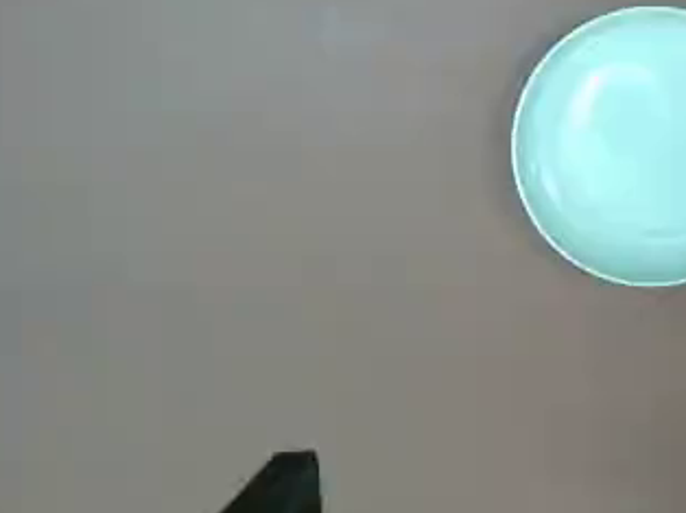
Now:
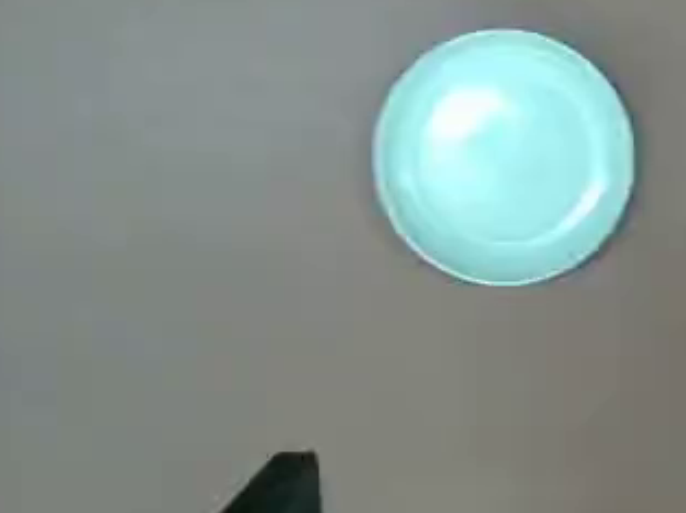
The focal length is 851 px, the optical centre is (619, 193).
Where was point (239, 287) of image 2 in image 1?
[365, 284]
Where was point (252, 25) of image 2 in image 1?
[374, 2]
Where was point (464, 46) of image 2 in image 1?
[606, 26]
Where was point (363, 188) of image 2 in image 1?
[496, 180]
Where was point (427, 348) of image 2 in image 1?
[564, 351]
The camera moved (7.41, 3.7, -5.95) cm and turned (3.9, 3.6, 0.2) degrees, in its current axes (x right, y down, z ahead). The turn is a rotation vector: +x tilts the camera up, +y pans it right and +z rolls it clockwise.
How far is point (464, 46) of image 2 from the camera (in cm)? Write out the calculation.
Same point in image 1: (606, 26)
Lens distortion: small
Corrected for the turn = (606, 26) rotated by (-3.9, -3.6, -0.2) degrees = (552, 85)
Shift in x = 552 - 464 = 88 px
Pixels from centre = 552 - 619 = -67 px
Depth = (focal length * move right - pixels from centre * move ahead) / shift = (851 * 7.41 - (-67) * (-5.95)) / 88 = (6305.91 - 398.65) / 88 = 5907.26 / 88 = 67.1 cm
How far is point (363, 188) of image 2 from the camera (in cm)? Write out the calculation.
Same point in image 1: (496, 180)
Lens distortion: small
Corrected for the turn = (496, 180) rotated by (-3.9, -3.6, -0.2) degrees = (441, 239)
Shift in x = 441 - 363 = 78 px
Pixels from centre = 441 - 619 = -178 px
Depth = (focal length * move right - pixels from centre * move ahead) / shift = (851 * 7.41 - (-178) * (-5.95)) / 78 = (6305.91 - 1059.1) / 78 = 5246.81 / 78 = 67.3 cm
